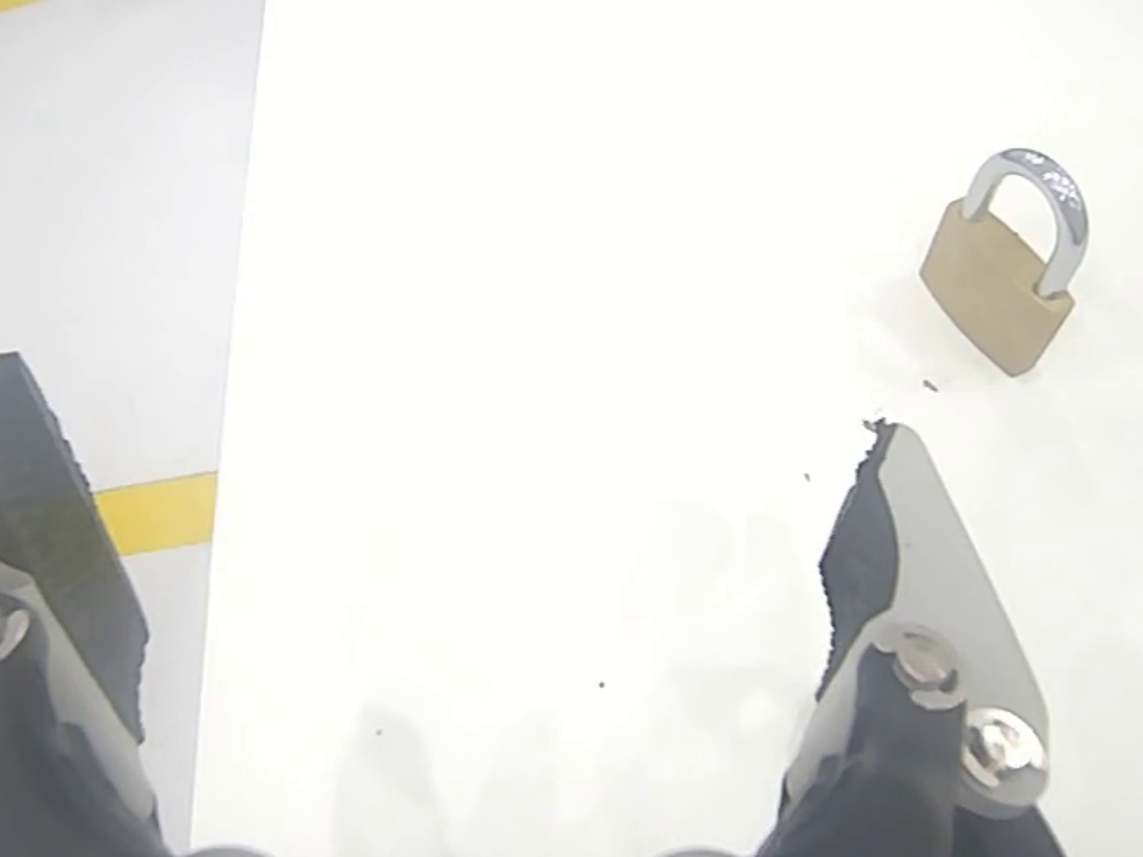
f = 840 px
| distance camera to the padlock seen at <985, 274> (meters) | 0.236 |
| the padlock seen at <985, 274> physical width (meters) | 0.043 |
